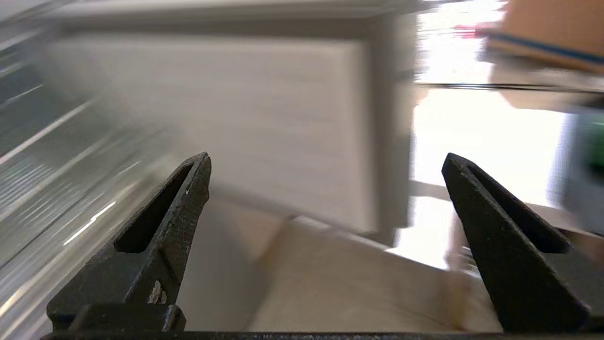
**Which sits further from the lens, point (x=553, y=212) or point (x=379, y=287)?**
point (x=379, y=287)

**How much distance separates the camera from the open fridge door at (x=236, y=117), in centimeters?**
41.4

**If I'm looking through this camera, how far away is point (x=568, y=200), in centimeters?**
41.1

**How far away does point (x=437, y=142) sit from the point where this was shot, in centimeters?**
53.6

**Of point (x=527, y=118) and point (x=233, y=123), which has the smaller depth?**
point (x=233, y=123)

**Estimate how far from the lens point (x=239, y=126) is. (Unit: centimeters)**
42.3

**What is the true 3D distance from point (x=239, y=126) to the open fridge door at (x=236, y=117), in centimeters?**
1.5

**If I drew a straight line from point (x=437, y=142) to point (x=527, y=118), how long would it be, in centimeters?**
16.2

